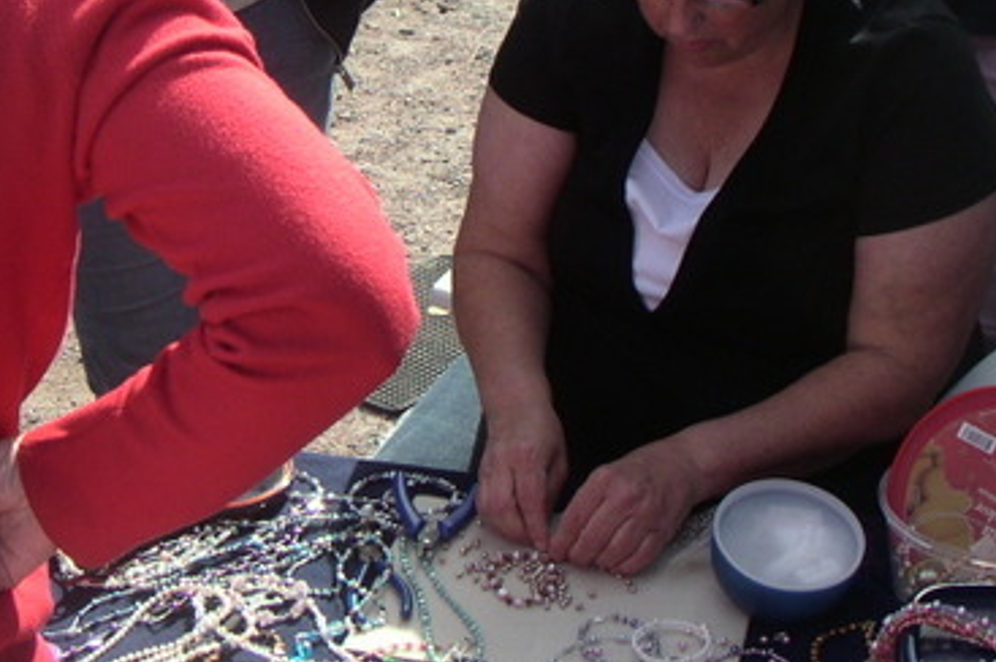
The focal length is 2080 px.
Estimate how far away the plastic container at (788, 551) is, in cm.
157.6
